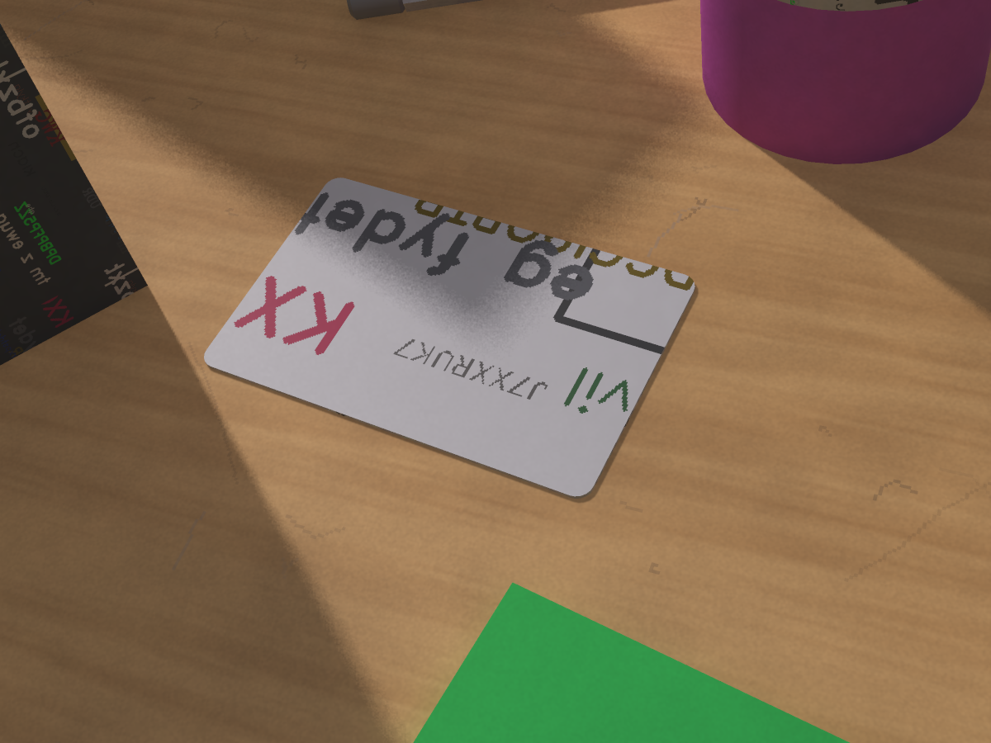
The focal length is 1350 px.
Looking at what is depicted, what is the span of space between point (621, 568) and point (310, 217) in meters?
0.108

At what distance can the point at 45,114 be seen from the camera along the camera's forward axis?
0.246 meters

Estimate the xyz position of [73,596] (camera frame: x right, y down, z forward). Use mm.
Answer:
(-77, 41, 246)

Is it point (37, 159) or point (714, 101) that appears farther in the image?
point (714, 101)

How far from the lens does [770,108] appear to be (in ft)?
0.898

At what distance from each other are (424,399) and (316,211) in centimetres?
5.7

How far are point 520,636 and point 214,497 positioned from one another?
67 millimetres

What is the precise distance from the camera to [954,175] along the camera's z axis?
0.272 meters

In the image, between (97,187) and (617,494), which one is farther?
(97,187)

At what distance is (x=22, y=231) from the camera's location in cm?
26.0

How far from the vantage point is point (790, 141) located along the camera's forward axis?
0.278 meters

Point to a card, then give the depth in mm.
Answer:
[457, 333], 267 mm

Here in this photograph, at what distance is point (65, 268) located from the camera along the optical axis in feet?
0.891

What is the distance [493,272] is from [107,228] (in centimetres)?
7.8

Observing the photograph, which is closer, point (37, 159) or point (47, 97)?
point (37, 159)

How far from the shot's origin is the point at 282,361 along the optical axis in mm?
269

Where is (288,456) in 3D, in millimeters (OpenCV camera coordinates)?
(-39, 16, 256)

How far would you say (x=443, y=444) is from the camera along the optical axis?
25.2 cm
